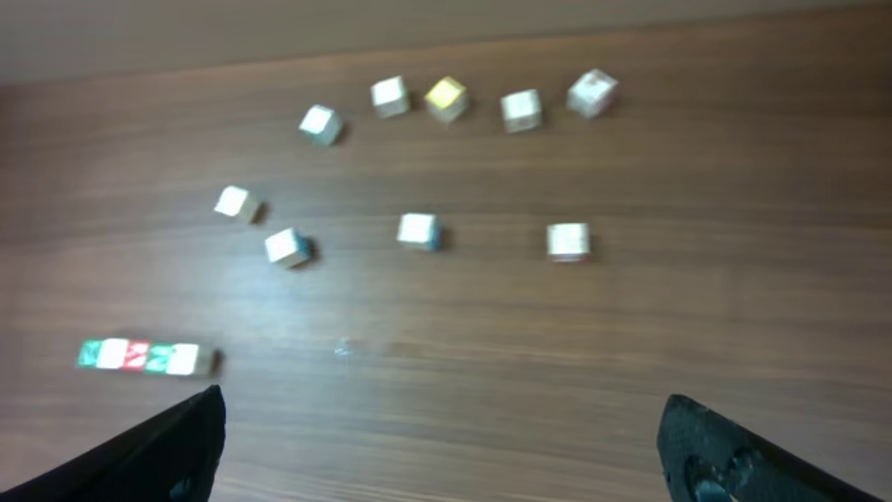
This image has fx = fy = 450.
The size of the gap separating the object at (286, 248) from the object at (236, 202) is 4.0 centimeters.
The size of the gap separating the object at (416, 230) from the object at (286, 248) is 10.5 centimeters.
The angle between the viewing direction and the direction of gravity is 20 degrees.
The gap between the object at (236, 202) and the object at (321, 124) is 9.6 centimeters.
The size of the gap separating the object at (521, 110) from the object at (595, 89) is 2.8 centimeters.
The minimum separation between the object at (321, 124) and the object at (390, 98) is 4.7 centimeters.
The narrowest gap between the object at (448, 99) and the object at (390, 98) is 2.5 centimeters.
